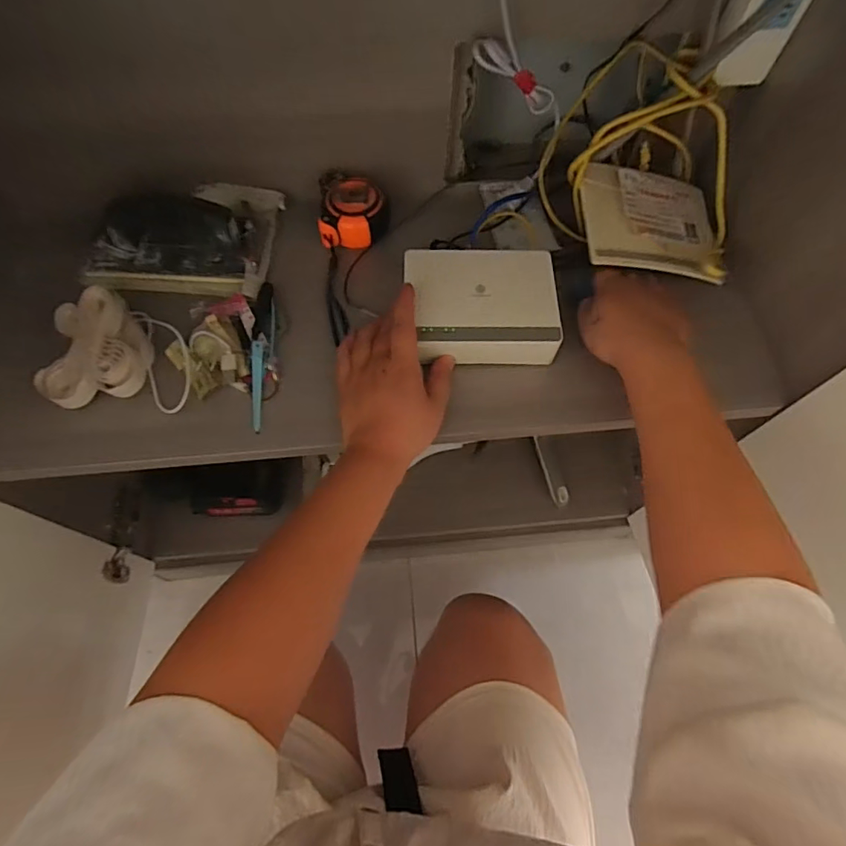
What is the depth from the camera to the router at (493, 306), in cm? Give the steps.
Opposite edges: (414, 311), (559, 310)
Physical span parallel to the image plane: about 13.5 cm
Span in the image = sqrt((559 - 414)^2 + (311 - 310)^2) = 145 px
Focal length: about 510 px
Distance = focal length * physical span / span in the image = 510 * 13.5 / 145 = 47.5 cm
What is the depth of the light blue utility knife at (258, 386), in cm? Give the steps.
Opposite edges: (258, 339), (257, 433)
Physical span parallel to the image plane: about 8.5 cm
Span in the image = sqrt((258 - 257)^2 + (433 - 339)^2) = 94 px
Distance = focal length * physical span / span in the image = 510 * 8.5 / 94 = 46.1 cm
